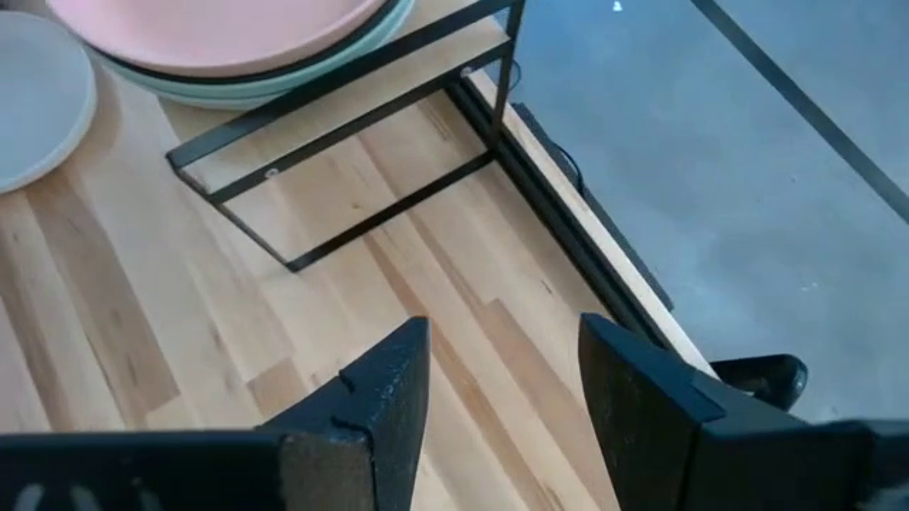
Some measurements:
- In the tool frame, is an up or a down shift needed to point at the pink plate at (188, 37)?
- Up.
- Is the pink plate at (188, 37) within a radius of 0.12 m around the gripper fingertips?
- Nope.
